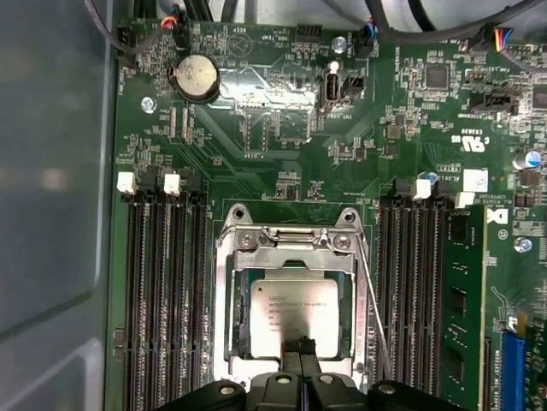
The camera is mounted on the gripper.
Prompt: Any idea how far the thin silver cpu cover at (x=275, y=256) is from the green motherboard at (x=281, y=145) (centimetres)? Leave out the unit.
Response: 5.5

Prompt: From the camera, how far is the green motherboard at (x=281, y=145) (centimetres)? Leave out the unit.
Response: 17.0

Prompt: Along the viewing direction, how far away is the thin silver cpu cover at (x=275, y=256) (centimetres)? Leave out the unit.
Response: 16.3

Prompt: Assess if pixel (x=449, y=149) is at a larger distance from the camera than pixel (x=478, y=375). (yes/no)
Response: Yes

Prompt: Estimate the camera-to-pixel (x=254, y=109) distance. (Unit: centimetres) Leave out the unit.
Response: 17.0

